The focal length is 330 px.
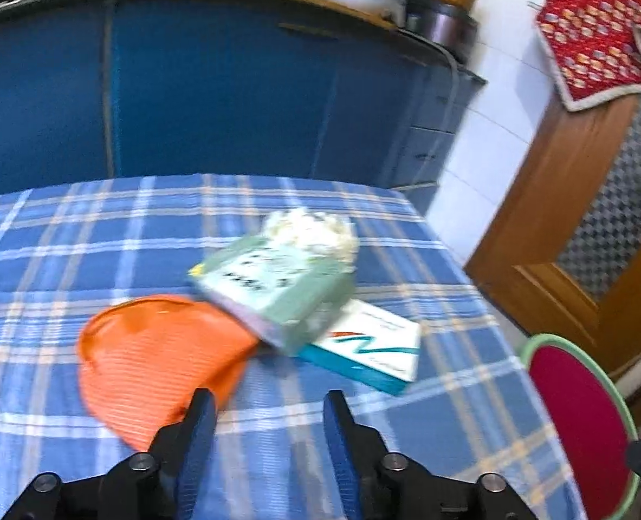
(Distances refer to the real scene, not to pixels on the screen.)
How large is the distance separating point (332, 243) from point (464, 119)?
1.27m

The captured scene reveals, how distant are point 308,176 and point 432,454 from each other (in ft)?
2.41

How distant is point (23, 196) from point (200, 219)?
0.22 meters

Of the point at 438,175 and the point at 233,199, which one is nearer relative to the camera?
the point at 233,199

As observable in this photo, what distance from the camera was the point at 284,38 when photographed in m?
0.52

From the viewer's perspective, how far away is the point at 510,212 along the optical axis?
3.678ft

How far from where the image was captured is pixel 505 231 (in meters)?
1.16

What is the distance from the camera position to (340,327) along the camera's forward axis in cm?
20.0

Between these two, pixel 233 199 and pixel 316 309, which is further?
pixel 233 199

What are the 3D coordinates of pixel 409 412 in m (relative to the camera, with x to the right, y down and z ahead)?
(0.058, 0.092, 0.187)

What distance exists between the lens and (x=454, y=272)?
0.32 meters

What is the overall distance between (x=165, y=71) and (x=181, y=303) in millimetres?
436

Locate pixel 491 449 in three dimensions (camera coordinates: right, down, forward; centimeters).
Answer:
(12.0, 11.9, 17.7)

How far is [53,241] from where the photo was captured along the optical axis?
221mm

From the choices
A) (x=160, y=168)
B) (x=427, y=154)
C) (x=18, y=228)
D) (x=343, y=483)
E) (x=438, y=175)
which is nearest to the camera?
(x=343, y=483)

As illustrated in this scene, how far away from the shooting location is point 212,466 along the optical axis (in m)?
0.13

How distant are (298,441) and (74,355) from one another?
0.470ft

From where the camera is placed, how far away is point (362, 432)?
0.09 m

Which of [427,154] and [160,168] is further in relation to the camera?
[427,154]

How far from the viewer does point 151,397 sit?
12.7cm

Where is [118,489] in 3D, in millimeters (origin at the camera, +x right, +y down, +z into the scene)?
(-44, 50, 51)

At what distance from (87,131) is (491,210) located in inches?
53.35

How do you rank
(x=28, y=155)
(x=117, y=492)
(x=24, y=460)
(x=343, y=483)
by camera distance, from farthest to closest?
(x=28, y=155) → (x=24, y=460) → (x=343, y=483) → (x=117, y=492)
